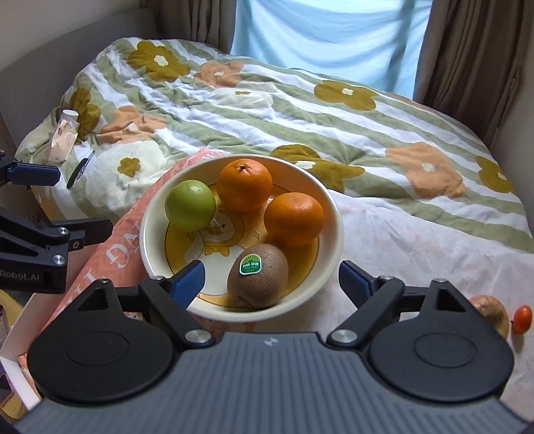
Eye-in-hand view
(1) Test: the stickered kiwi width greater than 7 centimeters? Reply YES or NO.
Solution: NO
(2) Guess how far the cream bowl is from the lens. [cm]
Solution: 24.6
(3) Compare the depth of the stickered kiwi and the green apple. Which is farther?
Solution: green apple
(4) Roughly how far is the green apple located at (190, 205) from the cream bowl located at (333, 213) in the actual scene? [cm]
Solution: 14.2
